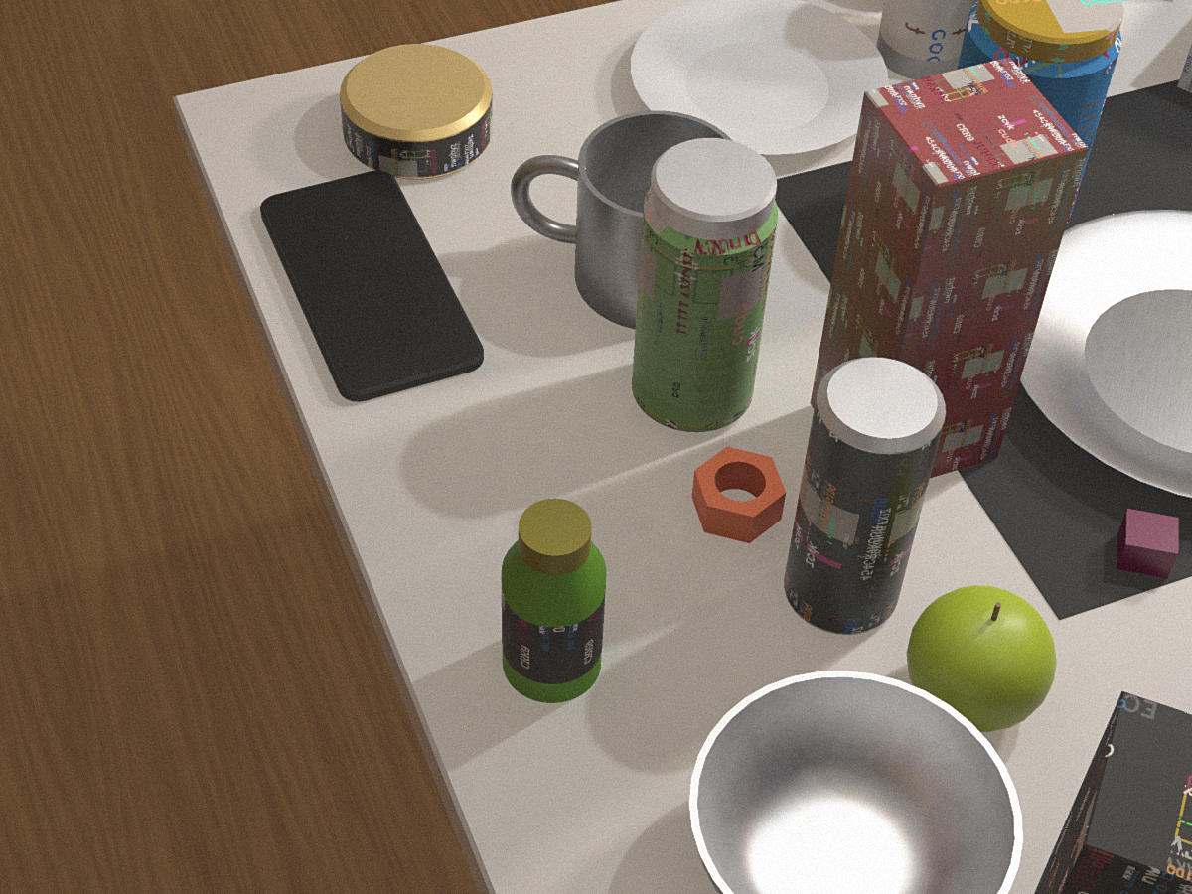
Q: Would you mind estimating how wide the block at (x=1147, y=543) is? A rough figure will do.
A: 0.03 m
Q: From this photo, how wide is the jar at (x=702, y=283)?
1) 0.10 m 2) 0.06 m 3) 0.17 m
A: 2
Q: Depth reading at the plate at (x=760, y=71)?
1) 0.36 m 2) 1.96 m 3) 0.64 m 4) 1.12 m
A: 4
